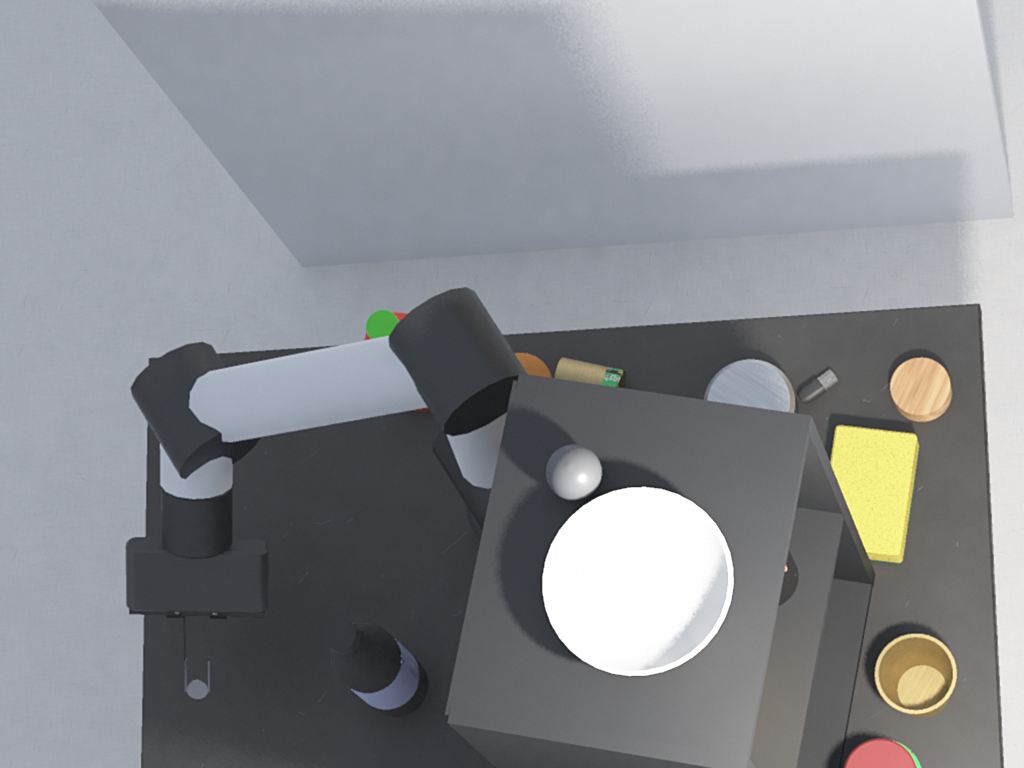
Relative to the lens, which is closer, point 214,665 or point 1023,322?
point 214,665

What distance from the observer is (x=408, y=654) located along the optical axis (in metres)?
3.279

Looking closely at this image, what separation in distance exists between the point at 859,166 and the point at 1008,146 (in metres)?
0.270

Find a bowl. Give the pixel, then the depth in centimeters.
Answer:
[637, 581], 276.8 centimeters

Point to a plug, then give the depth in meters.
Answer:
(816, 387), 3.342 meters

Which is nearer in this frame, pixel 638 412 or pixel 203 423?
pixel 638 412

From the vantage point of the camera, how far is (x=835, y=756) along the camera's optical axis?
10.642 feet

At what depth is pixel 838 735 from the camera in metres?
3.248

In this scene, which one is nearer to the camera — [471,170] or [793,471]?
[793,471]

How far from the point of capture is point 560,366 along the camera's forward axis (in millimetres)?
3372

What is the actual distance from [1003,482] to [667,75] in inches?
26.24

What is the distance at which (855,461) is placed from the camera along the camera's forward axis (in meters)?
3.288

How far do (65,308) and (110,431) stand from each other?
16.3cm

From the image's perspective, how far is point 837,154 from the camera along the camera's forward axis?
3.841 meters

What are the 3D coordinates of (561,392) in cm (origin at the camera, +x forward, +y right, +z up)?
(282.5, 3.9, -0.7)

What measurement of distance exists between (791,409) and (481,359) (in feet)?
1.624

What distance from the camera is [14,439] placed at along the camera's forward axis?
4.198 m

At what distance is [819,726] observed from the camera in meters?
3.254

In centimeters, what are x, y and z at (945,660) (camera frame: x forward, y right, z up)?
(320.7, 38.4, -24.5)
